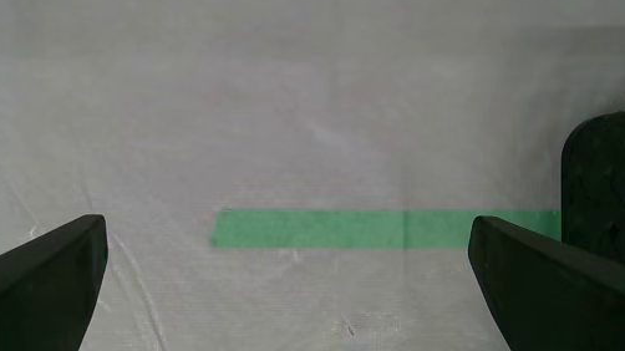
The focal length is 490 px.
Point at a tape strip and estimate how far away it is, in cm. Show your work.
Location: (252, 229)
Edge pixels: (216, 229), (560, 229)
Size in pixels = 560 − 216 = 344 px
True size ≈ 17.4 cm
Depth = focal length × true size / size in pixels = 490 × 17.4 / 344 = 24.8 cm
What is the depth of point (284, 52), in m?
0.242
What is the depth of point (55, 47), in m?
0.242
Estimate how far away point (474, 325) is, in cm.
24.2
